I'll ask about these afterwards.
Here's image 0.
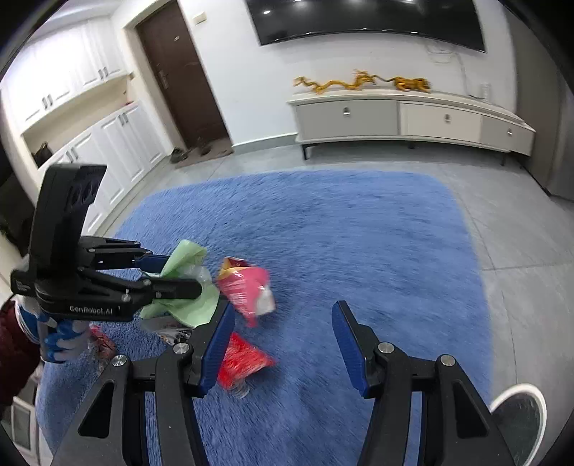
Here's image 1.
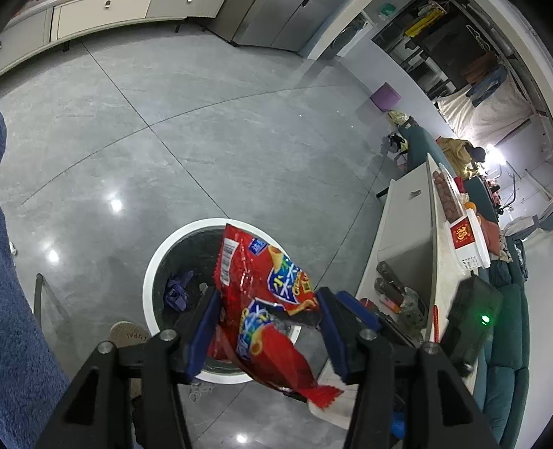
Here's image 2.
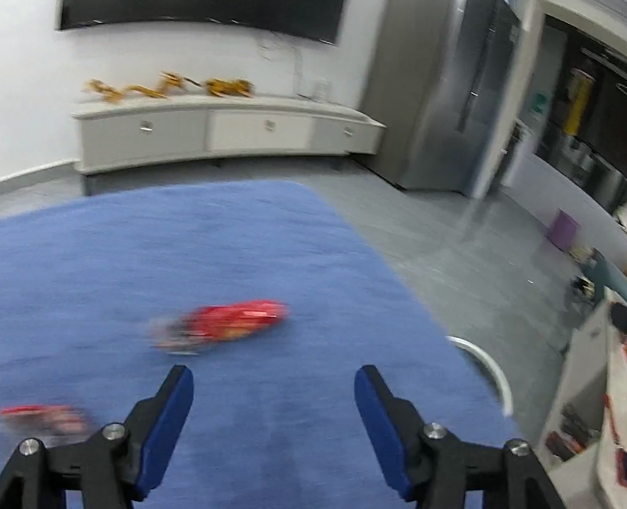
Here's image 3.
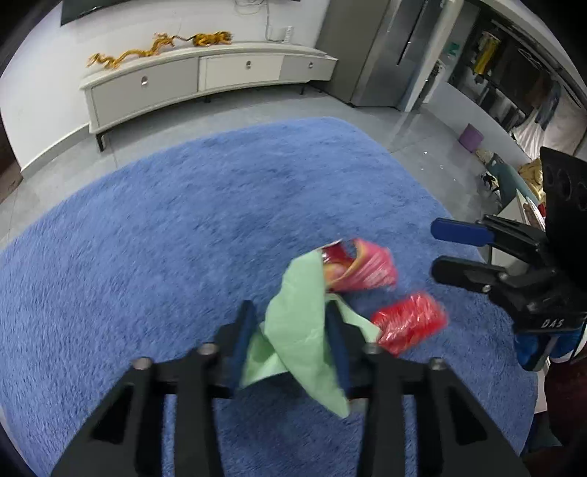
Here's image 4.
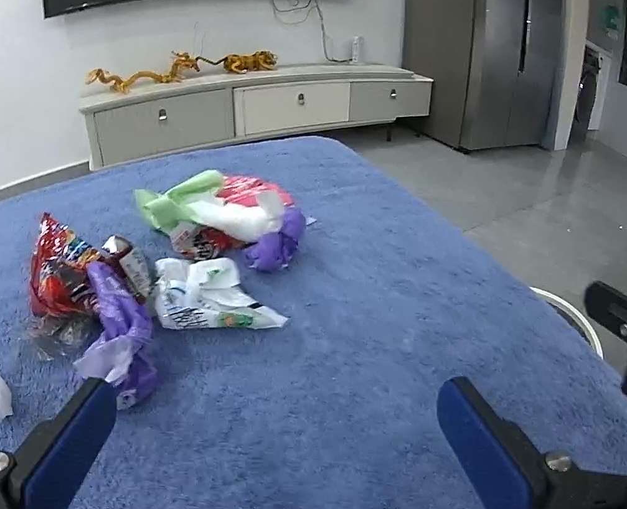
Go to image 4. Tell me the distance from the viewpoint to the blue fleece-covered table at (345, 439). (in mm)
196
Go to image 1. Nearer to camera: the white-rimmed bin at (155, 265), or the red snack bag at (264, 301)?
red snack bag
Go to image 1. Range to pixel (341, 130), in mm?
1377
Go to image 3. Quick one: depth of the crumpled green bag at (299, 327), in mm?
99
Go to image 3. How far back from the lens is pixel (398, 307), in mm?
143
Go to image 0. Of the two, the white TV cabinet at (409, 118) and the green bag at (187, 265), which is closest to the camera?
green bag
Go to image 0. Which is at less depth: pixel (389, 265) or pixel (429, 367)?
pixel (429, 367)
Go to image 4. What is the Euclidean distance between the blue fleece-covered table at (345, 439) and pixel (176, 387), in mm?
108
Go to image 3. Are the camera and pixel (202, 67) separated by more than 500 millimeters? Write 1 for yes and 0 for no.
1
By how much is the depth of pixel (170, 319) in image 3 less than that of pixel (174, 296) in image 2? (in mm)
132
